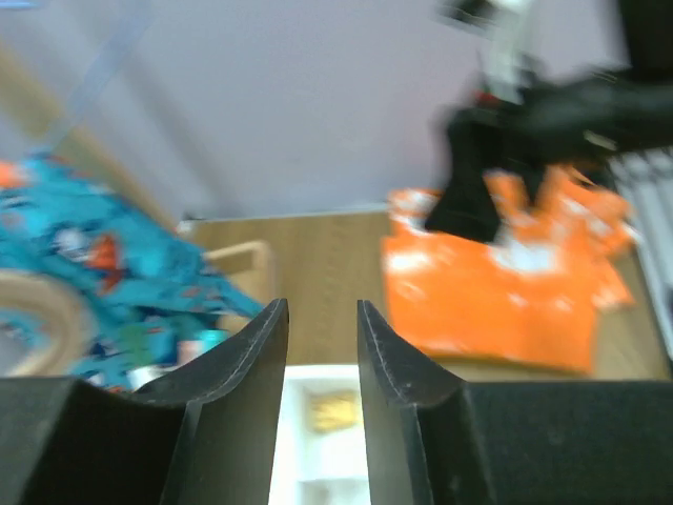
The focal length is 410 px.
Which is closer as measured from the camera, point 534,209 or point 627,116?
point 627,116

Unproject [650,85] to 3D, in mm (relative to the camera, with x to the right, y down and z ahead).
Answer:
(165, -91, 216)

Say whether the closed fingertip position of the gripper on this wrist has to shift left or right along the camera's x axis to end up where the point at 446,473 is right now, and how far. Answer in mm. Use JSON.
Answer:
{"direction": "right", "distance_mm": 17}

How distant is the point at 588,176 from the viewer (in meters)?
0.64

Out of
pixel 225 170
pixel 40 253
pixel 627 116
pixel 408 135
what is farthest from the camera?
pixel 225 170

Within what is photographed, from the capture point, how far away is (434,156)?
66.9 centimetres

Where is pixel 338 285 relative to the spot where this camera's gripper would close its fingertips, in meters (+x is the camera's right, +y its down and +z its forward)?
(0.004, 0.024, 0.474)

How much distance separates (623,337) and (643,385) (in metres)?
0.54

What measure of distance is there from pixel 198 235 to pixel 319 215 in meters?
0.24

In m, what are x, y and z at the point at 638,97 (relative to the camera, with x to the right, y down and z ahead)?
(0.160, -0.086, 0.218)

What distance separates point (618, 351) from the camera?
18.37 inches

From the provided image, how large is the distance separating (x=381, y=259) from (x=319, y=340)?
0.15m

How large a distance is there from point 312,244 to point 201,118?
0.27 meters

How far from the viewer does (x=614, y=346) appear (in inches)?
18.52

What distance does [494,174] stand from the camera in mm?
267

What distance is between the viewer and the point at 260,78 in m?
0.58

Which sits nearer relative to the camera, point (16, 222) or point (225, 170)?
point (16, 222)

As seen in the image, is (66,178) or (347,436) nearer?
(347,436)

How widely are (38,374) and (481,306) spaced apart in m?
0.45

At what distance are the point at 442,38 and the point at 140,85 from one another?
43.6 cm

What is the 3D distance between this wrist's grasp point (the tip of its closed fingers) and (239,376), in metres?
0.07

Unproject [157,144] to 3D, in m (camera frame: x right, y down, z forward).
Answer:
(-0.311, -0.193, 0.699)

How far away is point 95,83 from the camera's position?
609 millimetres

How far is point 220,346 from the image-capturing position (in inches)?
3.89

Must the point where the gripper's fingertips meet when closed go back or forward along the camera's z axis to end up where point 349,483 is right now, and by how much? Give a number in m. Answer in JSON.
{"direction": "forward", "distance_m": 0.110}

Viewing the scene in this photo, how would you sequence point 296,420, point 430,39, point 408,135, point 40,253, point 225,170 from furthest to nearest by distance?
1. point 225,170
2. point 408,135
3. point 430,39
4. point 40,253
5. point 296,420

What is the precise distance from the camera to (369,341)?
0.336 feet
